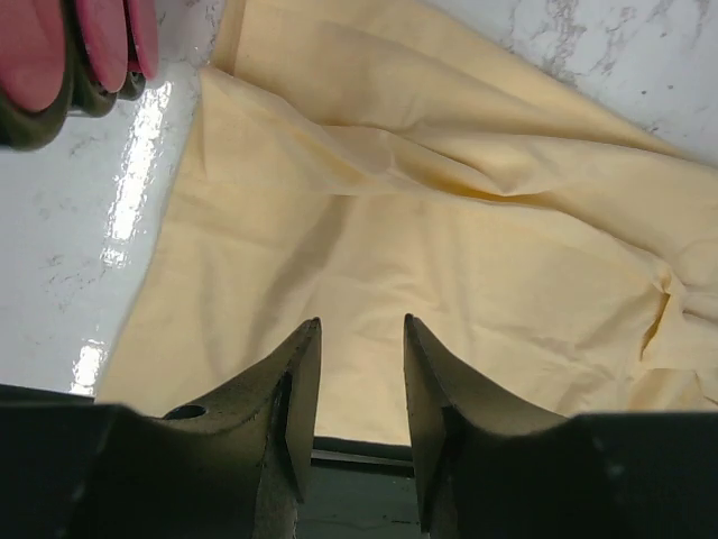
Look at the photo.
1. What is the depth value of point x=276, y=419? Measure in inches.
3.0 in
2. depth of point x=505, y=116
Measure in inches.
11.4 in
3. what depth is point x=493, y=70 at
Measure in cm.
27.6 cm
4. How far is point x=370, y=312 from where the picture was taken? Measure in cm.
34.1 cm
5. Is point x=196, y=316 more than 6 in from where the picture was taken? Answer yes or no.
Yes
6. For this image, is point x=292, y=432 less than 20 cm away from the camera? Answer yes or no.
Yes
